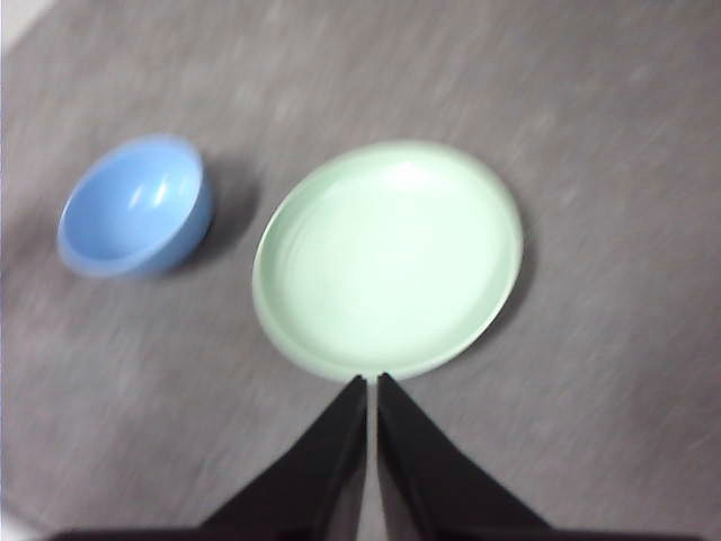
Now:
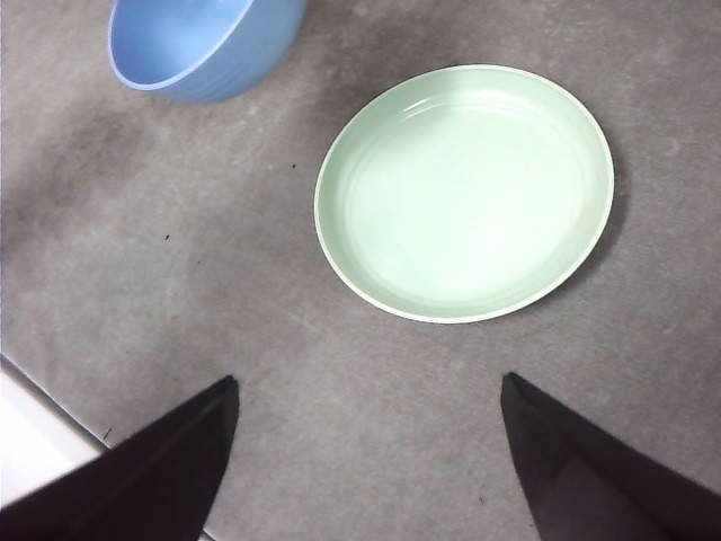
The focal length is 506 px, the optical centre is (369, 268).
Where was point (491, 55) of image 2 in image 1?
[403, 134]
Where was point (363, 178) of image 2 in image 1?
[300, 253]
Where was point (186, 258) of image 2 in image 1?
[137, 350]
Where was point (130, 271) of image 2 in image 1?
[81, 369]
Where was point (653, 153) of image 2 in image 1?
[549, 204]
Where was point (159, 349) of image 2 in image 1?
[116, 444]
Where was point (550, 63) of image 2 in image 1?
[453, 137]
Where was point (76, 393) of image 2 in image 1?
[34, 501]
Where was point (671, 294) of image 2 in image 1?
[582, 324]
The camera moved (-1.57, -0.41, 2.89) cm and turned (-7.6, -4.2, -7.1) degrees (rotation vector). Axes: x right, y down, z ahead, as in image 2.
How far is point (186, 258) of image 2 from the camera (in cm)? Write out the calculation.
Match in image 1: (137, 350)
Lens distortion: small
Without the rotation = (137, 350) rotated by (7.6, 4.2, 7.1) degrees = (178, 255)
Disparity in x = 178 - 186 = -8 px, too small to triangulate
Depth: about 41.1 cm
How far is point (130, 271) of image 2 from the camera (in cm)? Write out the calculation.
Match in image 1: (81, 369)
Lens distortion: small
Without the rotation = (81, 369) rotated by (7.6, 4.2, 7.1) degrees = (126, 266)
Disparity in y = 266 - 271 = -5 px, too small to triangulate
Depth: about 42.2 cm
